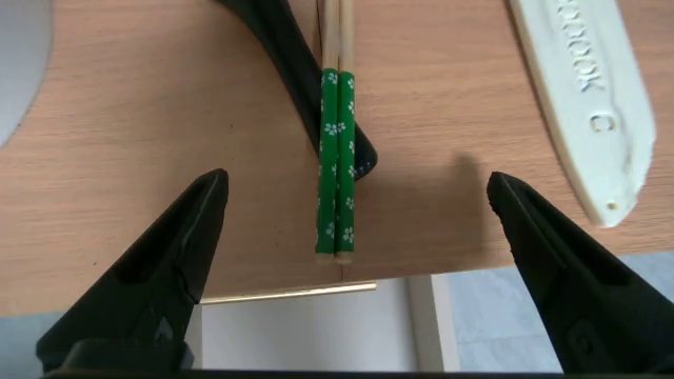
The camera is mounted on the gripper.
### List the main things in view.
Green-handled chopsticks, black utensil handle, white utensil handle, wooden surface, open drawer

### How far off is the point @ <585, 95> from the point @ <290, 63>? Reply in plain English.
Somewhere around 13.6 cm.

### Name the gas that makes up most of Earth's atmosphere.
Nitrogen

### Depth reading at point <96, 178>? Reply in plain English.
Point <96, 178> sits about 14.8 cm away.

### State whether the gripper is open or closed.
Open

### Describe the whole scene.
A camera looks down at a wooden surface where a pair of chopsticks with green floral ends lies across a black handle, with a white handle off to the right. Two black gripper fingers reach in from the bottom of the view. Below the edge of the wood, part of what looks like an open white drawer can be seen above a grey floor.

